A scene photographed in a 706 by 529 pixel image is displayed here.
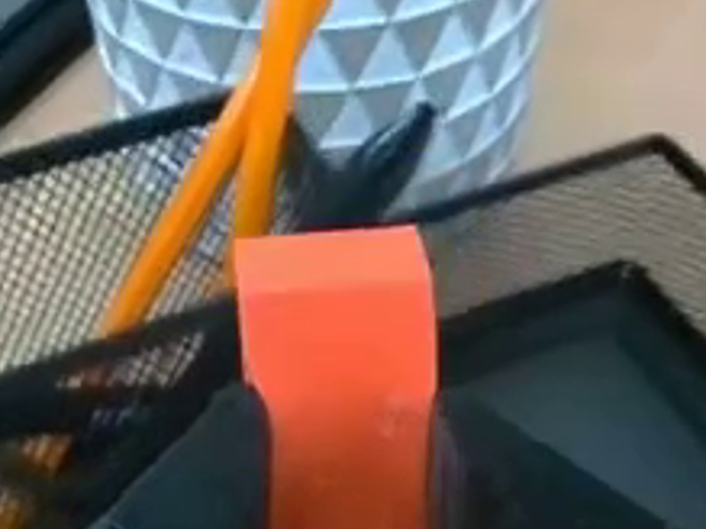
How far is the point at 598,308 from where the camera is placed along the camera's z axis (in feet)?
0.984

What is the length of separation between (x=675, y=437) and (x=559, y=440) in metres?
0.028

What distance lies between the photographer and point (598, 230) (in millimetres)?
294

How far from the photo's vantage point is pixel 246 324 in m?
0.105

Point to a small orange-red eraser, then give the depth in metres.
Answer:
(330, 459), 0.106 metres

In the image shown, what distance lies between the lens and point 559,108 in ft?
1.216

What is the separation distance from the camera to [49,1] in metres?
0.385

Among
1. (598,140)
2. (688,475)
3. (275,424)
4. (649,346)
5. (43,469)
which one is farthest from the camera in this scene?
(598,140)

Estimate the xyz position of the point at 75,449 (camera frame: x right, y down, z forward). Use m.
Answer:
(-0.053, 0.036, 0.196)

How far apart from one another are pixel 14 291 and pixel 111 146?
1.43 inches

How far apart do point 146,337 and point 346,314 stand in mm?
70

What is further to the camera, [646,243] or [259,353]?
[646,243]

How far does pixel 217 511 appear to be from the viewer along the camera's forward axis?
76mm

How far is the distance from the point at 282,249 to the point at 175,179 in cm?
10.8

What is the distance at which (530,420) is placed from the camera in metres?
0.274

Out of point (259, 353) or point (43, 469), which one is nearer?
point (259, 353)

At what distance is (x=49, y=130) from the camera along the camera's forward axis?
35.7cm

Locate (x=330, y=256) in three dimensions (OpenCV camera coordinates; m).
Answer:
(-0.003, -0.001, 0.109)
